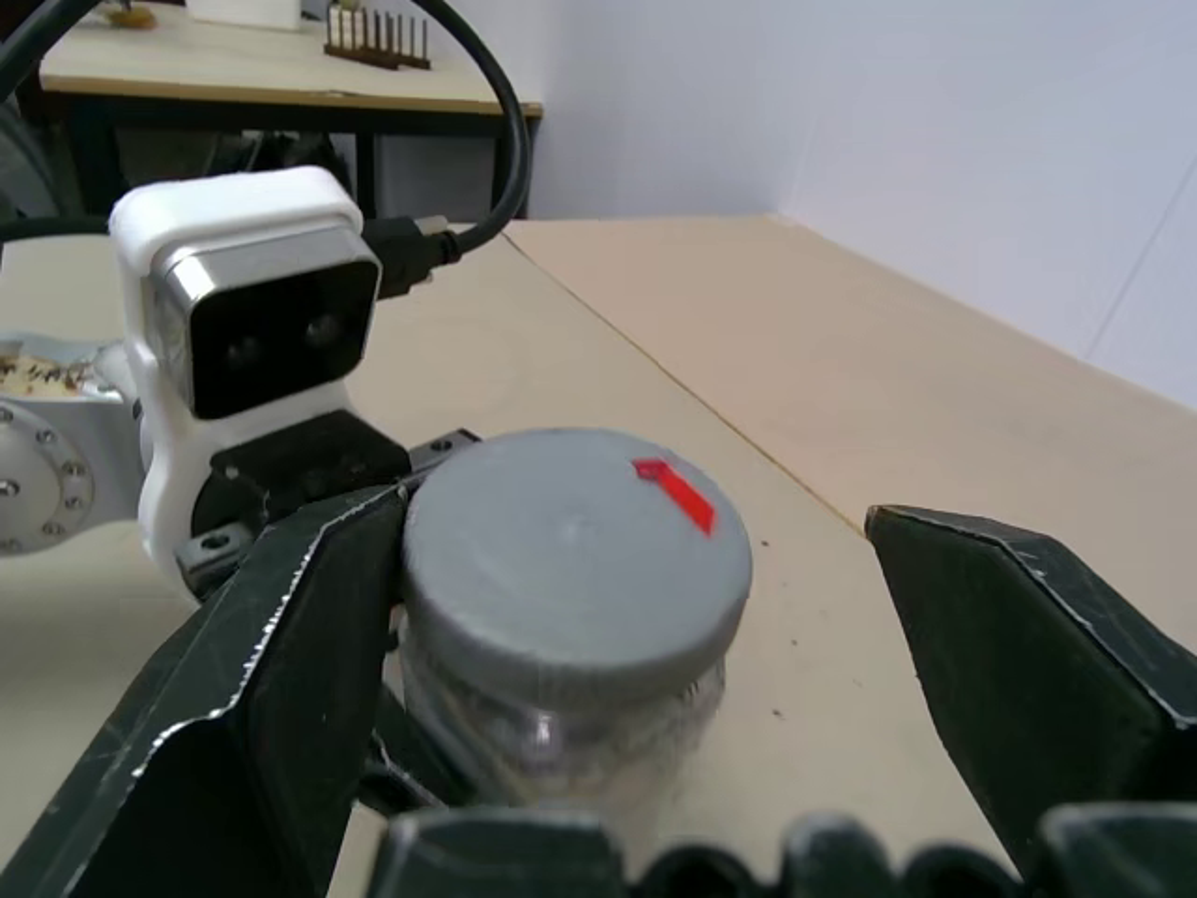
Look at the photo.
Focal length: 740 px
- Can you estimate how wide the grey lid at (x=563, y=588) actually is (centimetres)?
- I'd put it at 4.6 centimetres.
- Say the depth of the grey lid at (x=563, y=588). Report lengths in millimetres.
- I'd estimate 93 millimetres.
